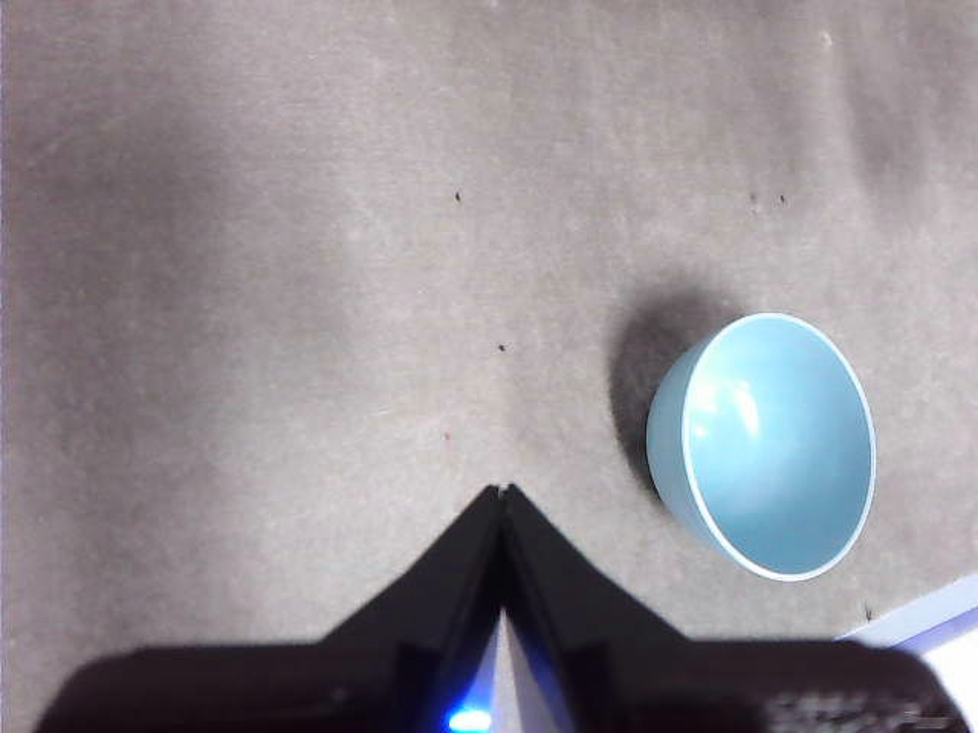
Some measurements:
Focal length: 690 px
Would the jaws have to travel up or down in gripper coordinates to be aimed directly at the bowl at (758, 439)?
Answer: down
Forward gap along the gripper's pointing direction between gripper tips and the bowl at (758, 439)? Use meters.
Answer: approx. 0.236 m
